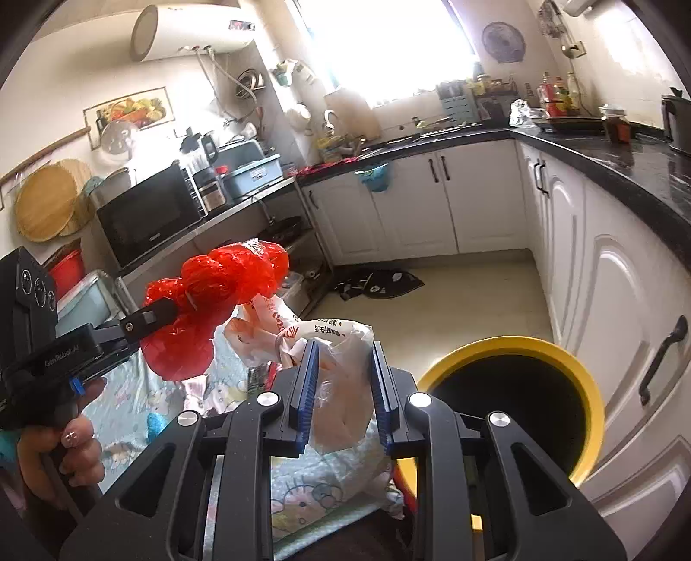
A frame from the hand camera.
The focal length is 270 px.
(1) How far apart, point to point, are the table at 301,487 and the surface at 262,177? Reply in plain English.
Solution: Measured in 3D, the distance from the table at 301,487 to the surface at 262,177 is 1500 millimetres.
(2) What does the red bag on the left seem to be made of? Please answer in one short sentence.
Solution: It seems to be made of thin plastic.
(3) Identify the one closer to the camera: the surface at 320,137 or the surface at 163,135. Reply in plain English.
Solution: Of the surface at 163,135 and the surface at 320,137, the one nearer the lens is the surface at 163,135.
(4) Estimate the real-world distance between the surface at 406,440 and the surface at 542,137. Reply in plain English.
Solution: The segment joining the surface at 406,440 and the surface at 542,137 has a length of 769 millimetres.
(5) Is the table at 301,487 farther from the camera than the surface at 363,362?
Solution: Yes.
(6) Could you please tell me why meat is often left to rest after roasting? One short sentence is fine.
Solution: Resting helps the meat keep its juices when it is cut.
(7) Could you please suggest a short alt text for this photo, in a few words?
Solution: Gripper holding a bag in a kitchen
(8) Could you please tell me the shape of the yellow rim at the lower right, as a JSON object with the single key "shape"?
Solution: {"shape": "round"}
